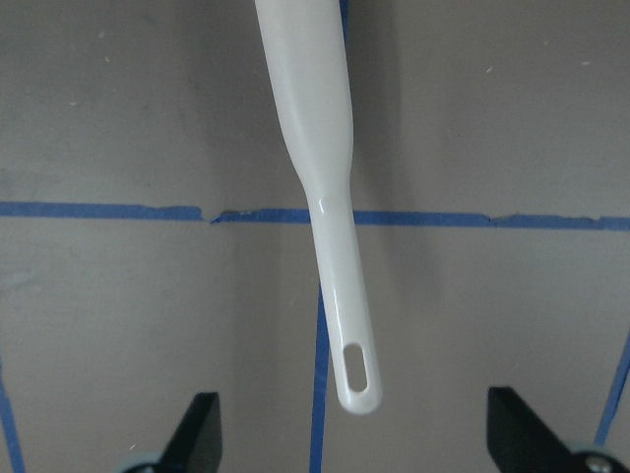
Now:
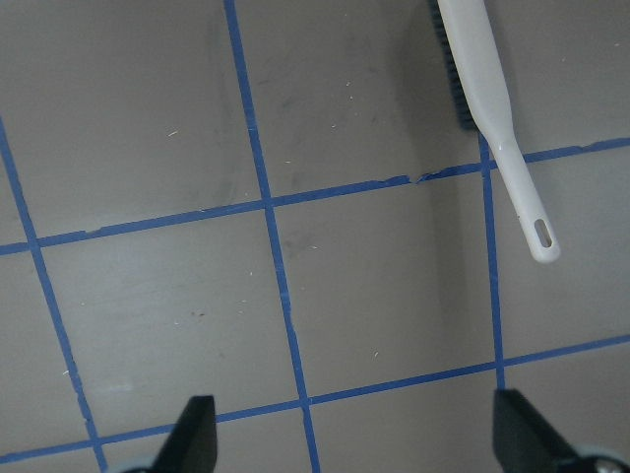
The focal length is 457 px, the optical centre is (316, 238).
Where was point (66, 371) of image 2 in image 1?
out of view
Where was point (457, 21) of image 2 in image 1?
out of view
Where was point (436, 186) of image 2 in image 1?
[245, 234]
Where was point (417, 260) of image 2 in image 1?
[205, 336]
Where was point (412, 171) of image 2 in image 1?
[208, 204]
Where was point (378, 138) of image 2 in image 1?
[152, 138]
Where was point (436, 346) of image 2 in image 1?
[224, 453]
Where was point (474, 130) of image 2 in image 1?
hidden
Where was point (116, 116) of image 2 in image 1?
out of view
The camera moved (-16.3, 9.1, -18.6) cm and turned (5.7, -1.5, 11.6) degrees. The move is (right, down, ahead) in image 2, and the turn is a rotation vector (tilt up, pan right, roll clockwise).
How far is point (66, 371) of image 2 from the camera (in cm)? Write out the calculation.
In image 1: out of view, so can't triangulate
Estimated depth ≈ 50.0 cm
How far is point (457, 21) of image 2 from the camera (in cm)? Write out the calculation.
In image 1: out of view, so can't triangulate
Estimated depth ≈ 40.9 cm
